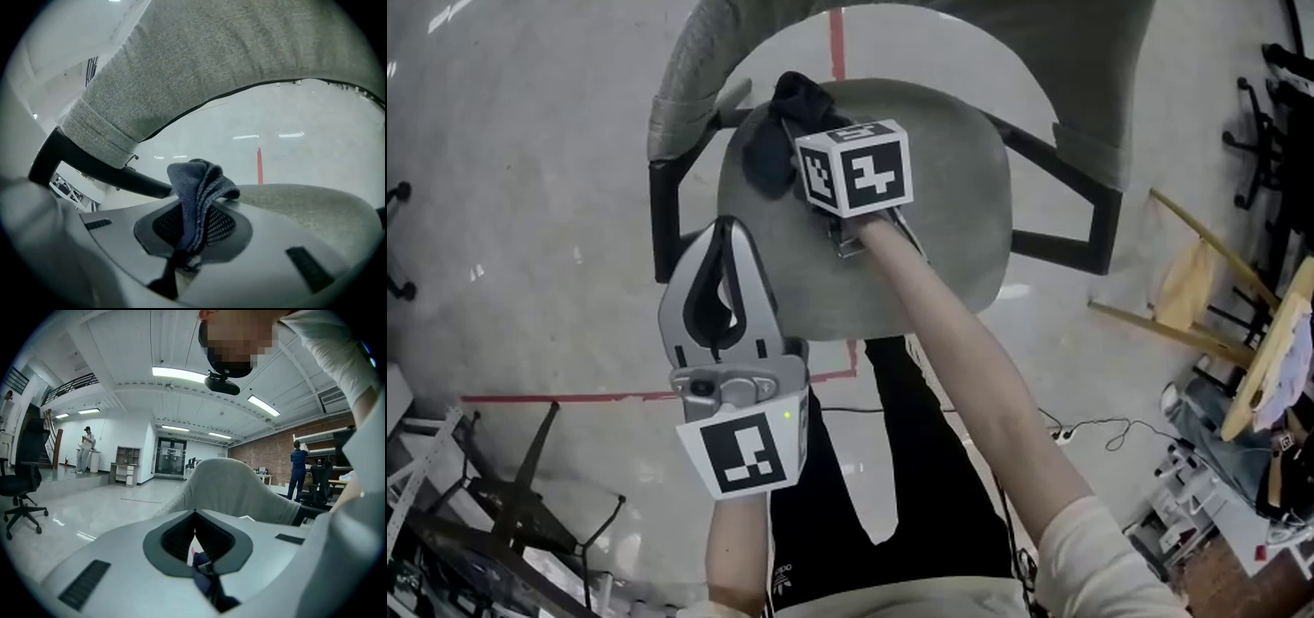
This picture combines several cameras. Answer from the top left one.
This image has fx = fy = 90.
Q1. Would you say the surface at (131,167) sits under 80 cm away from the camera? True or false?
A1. False

